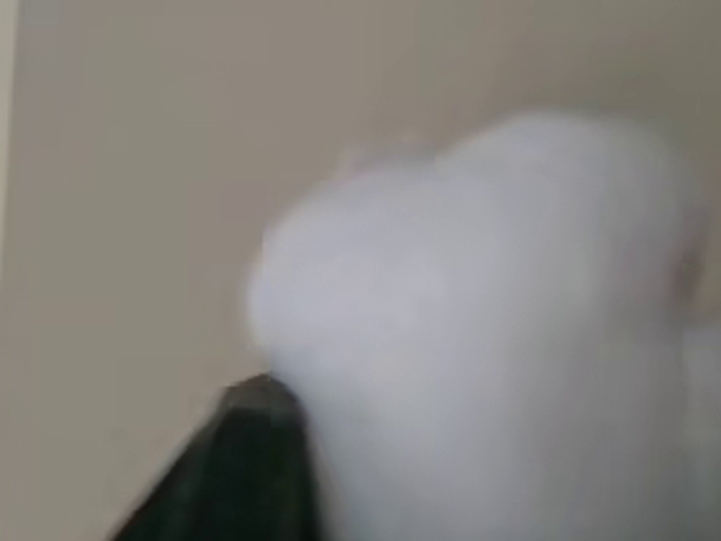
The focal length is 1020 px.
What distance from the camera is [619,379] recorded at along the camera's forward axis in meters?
0.07

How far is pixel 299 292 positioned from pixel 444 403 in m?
0.02

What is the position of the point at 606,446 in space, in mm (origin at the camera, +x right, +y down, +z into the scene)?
(18, 13, 72)

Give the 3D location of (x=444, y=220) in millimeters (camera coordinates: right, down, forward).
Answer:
(7, -4, 79)

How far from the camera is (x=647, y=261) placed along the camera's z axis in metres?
0.08

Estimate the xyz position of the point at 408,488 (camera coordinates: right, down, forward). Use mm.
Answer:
(4, 16, 73)

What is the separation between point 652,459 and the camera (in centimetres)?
7.3

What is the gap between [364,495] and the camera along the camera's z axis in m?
0.07

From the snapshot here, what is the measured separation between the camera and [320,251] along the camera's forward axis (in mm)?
85

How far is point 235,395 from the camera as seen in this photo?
0.08 metres

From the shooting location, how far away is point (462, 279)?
2.93 inches

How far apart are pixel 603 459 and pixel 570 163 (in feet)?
0.08

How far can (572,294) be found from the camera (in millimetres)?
74

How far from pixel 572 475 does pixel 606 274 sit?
0.051 ft

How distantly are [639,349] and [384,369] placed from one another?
0.063 ft

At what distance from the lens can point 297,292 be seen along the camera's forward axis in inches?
3.31

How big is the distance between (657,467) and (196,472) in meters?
0.03
